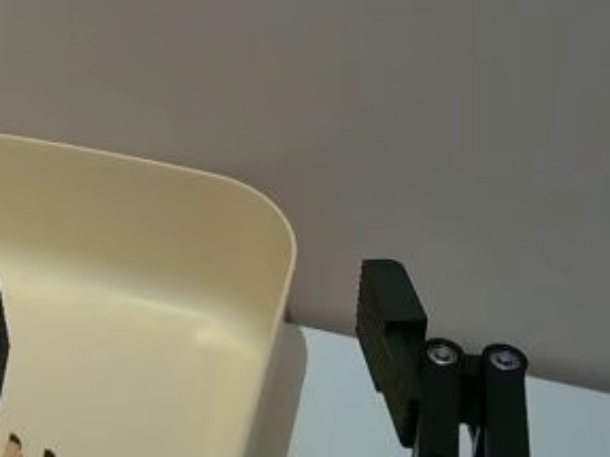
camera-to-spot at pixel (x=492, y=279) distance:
416 millimetres
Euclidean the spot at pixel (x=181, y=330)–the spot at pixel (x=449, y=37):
195 millimetres
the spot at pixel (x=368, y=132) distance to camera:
377 millimetres
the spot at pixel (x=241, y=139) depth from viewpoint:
390 millimetres
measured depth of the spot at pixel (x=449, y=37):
343 millimetres
